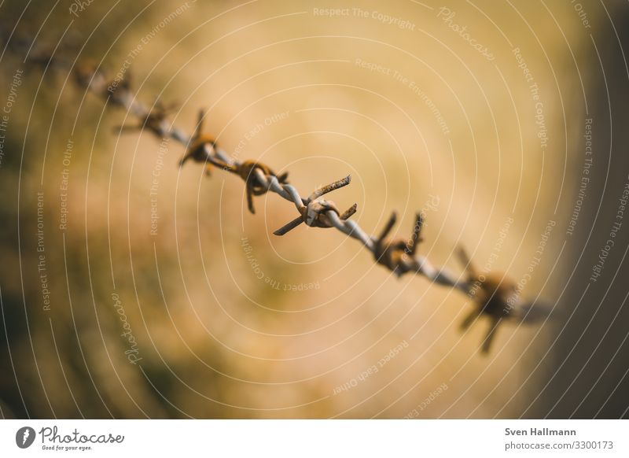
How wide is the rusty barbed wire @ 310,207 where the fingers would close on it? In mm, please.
40

